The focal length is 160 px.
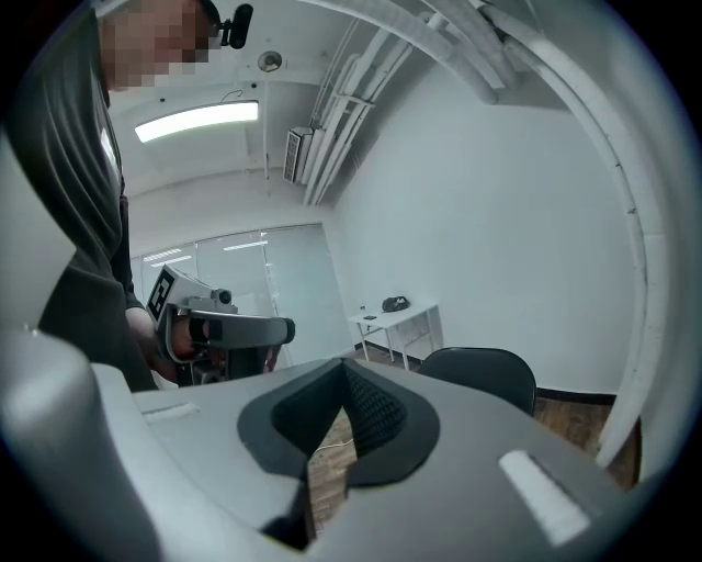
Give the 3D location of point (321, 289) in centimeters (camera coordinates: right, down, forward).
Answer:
(-42.3, 22.4, 284.1)

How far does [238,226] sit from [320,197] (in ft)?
4.810

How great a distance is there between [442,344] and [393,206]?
1.539 metres

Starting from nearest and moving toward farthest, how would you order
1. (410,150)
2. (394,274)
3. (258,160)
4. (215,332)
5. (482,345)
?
(215,332) → (482,345) → (410,150) → (394,274) → (258,160)

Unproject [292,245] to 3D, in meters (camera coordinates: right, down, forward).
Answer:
(-0.918, -0.526, 2.724)

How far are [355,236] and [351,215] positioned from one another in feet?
1.128

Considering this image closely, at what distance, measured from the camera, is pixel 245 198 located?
96.31 inches

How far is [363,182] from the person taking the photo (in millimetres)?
2081

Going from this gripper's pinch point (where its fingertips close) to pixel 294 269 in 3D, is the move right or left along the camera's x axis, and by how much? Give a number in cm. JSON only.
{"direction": "left", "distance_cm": 85.6}

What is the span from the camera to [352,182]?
7.577ft

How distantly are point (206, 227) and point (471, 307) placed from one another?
11.763 ft

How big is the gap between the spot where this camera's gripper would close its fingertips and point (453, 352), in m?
0.651

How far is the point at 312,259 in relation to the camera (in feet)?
9.268

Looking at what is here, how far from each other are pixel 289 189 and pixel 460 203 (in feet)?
9.065

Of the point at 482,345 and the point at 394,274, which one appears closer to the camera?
the point at 482,345

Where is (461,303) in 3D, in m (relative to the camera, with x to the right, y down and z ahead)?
(0.976, 0.232, 1.240)

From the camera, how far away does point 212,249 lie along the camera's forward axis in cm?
221.0

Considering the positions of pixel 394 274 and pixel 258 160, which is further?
pixel 258 160

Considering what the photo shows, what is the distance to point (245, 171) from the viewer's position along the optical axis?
7.684ft

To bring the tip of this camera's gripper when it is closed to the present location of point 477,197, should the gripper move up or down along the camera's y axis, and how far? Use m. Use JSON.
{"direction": "up", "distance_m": 0.619}

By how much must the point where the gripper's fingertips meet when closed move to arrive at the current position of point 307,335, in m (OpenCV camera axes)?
(-0.640, 0.936, 2.548)

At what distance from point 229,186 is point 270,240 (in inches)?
50.30

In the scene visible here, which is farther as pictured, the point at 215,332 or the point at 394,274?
the point at 394,274

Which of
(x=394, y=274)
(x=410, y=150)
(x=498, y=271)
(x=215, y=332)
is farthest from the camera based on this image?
(x=394, y=274)

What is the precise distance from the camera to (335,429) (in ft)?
3.668

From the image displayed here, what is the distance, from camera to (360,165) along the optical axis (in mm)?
2044

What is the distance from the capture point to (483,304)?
1063 mm
